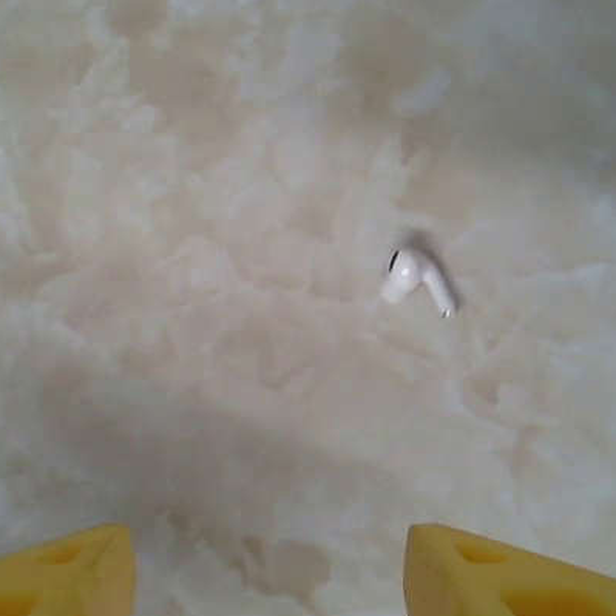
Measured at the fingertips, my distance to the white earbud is 0.162 m.
